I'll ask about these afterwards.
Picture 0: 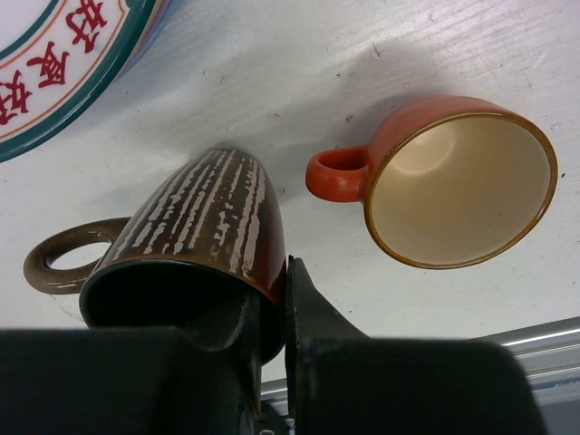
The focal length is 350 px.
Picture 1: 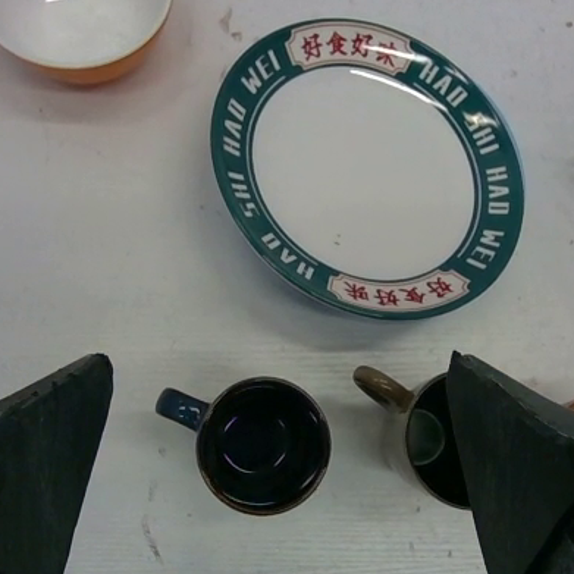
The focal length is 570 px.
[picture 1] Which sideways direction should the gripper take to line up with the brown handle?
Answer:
Right.
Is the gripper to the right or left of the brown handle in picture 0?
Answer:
Right.
